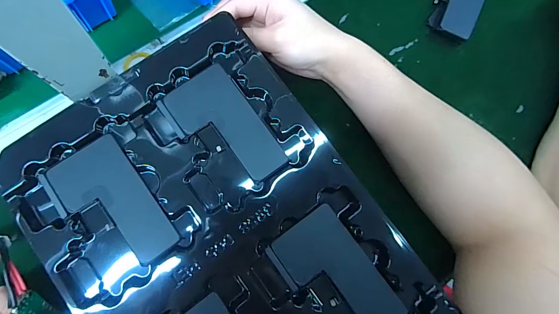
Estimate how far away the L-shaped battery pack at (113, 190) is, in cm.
22.0
